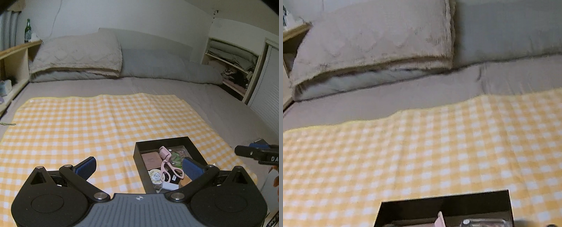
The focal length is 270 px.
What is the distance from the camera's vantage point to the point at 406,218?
1.376 ft

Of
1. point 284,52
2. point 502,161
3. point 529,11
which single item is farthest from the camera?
point 284,52

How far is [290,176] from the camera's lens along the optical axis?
0.666 m

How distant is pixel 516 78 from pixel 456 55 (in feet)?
0.908

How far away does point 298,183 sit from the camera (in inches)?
25.01

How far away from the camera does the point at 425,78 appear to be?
1.083 meters

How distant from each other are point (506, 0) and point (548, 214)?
1176 millimetres

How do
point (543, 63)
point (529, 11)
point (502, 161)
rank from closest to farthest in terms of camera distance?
point (502, 161), point (543, 63), point (529, 11)

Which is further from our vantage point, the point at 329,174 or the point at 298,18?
the point at 298,18

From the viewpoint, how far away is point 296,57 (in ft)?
3.652

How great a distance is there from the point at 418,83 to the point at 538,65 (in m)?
0.462

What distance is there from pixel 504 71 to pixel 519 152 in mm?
492

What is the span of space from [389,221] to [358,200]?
0.467ft

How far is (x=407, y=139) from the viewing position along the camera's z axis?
69.6 centimetres

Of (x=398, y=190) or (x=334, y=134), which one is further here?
(x=334, y=134)

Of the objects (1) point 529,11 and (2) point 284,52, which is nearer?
(1) point 529,11

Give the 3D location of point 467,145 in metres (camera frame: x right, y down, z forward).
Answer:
(0.101, 0.071, 0.609)

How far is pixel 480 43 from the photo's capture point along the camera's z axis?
106.2 centimetres

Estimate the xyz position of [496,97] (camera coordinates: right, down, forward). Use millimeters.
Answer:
(211, -47, 764)

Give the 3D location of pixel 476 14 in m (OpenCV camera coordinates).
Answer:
(0.220, -0.444, 1.142)

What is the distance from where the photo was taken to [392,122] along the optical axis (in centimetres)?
79.4

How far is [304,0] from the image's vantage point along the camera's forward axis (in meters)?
1.343

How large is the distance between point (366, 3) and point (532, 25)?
736 mm
